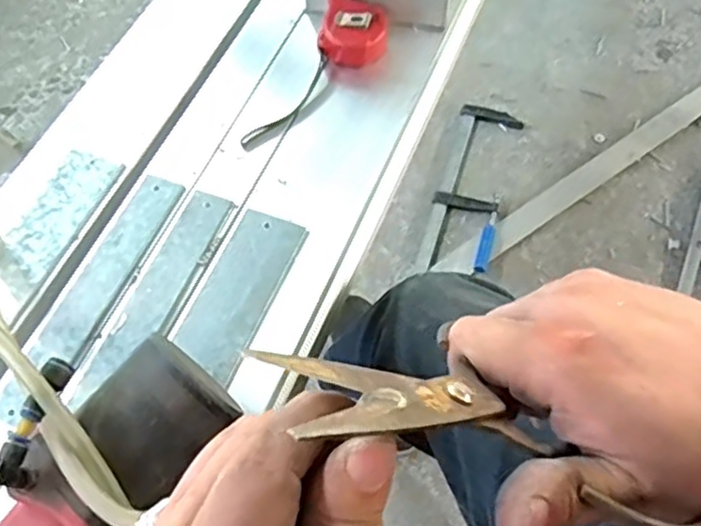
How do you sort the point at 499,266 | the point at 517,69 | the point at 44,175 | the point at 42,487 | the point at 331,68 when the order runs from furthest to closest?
the point at 517,69 > the point at 499,266 > the point at 331,68 > the point at 44,175 > the point at 42,487

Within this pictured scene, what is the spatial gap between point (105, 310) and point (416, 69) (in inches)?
14.82

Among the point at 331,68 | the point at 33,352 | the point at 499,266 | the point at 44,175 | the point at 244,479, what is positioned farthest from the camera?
the point at 499,266

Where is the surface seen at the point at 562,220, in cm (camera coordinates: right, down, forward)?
(38.0, -7.6, 124.8)

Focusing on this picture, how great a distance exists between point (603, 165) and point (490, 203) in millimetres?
250

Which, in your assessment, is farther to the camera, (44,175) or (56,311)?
(44,175)

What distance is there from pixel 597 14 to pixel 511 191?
521mm

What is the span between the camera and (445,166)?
1292mm

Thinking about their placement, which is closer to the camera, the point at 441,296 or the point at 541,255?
the point at 441,296

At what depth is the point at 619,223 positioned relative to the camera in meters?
1.251

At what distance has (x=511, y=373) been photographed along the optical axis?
238mm

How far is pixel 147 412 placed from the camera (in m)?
0.426

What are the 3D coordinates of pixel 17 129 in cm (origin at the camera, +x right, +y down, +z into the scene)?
(-67.1, -26.9, 137.7)

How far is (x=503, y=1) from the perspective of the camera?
1.532 metres

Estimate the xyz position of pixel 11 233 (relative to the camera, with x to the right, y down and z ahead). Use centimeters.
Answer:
(-30.3, -2.6, 61.1)

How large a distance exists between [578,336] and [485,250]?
3.284ft

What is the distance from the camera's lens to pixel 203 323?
1.815ft

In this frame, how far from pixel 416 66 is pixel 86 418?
1.504 ft

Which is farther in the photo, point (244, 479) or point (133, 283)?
point (133, 283)

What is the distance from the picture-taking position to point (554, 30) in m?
1.442

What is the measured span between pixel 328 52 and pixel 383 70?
63 mm

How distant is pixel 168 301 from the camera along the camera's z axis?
56.9 cm

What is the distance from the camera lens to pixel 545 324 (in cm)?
23.8
